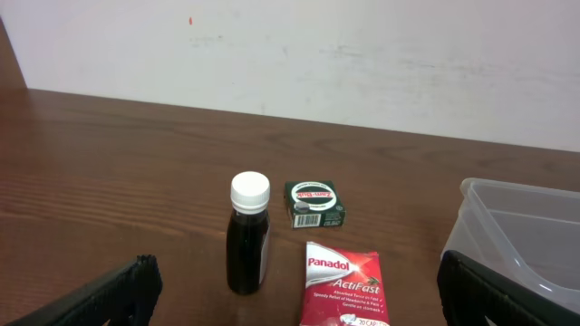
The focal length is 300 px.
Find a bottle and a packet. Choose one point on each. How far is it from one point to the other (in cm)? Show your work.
Bottle: pixel (248, 227), depth ≈ 22.8 cm
Packet: pixel (345, 302), depth ≈ 23.3 cm
Gap across the image ≈ 9.8 cm
Depth gap = 23.3 − 22.8 = 0.5 cm
Distance = √(gap across the image² + depth gap²) = √(9.8² + 0.5²) = 9.8 cm
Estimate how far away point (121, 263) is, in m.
0.280
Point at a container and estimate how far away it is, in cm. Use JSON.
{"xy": [517, 229], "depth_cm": 31.2}
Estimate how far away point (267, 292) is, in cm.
27.2
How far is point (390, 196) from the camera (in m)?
0.422
